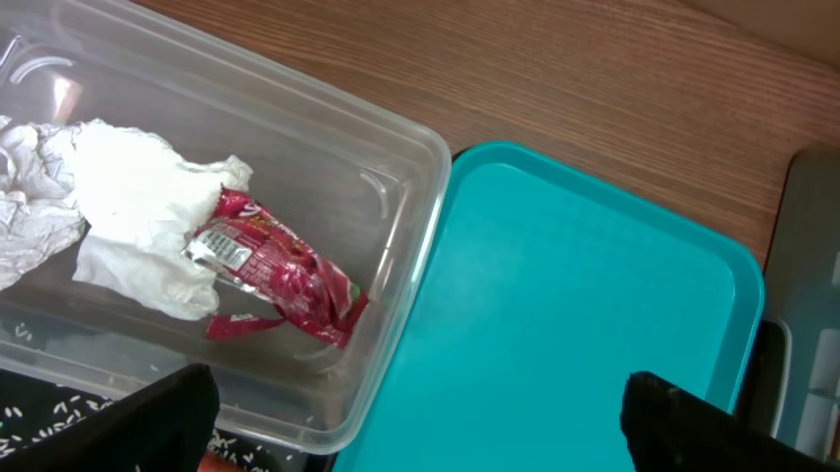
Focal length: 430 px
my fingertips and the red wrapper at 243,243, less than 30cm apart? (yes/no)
Yes.
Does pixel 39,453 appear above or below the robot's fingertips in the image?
Below.
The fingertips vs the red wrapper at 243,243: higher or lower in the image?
Lower.
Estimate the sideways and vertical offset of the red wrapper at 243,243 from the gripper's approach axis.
Left by 10.4cm, down by 4.1cm.
